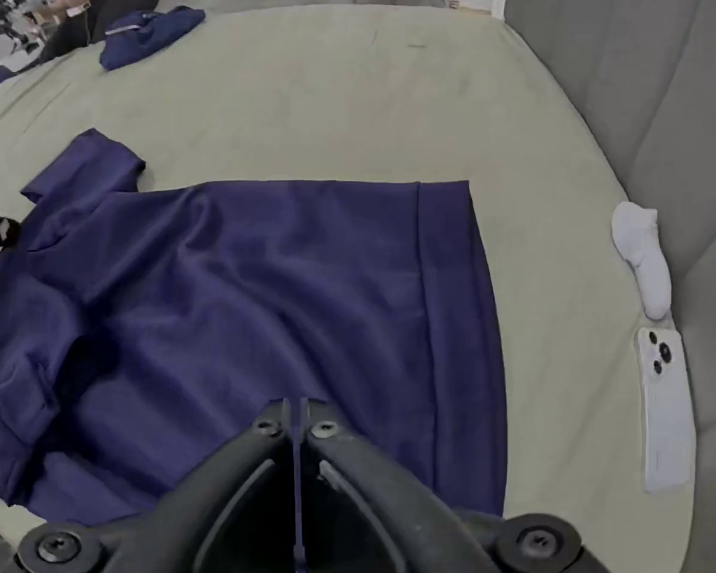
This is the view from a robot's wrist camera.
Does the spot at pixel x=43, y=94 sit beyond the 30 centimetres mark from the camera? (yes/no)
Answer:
yes
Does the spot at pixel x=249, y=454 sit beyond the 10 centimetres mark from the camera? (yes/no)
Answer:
no
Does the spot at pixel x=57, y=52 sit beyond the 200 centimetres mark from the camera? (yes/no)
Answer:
no
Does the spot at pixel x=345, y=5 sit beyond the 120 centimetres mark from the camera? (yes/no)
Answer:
no
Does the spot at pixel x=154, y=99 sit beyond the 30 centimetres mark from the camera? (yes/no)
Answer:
yes
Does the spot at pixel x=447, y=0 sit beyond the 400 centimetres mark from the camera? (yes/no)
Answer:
no
